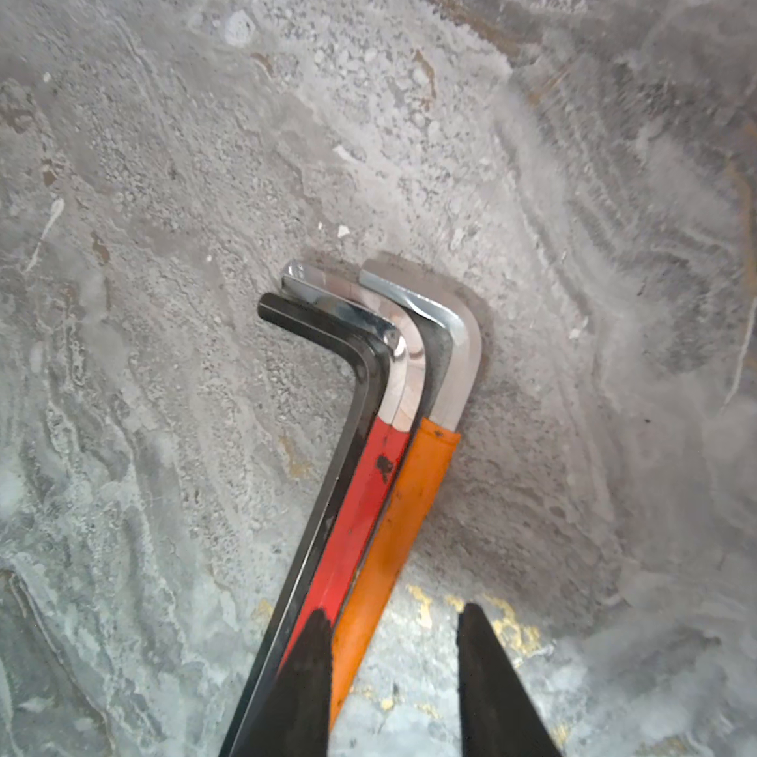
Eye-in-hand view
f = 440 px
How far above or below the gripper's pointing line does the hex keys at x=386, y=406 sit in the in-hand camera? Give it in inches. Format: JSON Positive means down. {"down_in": -1.1}
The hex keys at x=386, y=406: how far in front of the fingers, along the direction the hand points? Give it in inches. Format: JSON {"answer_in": 1.7}
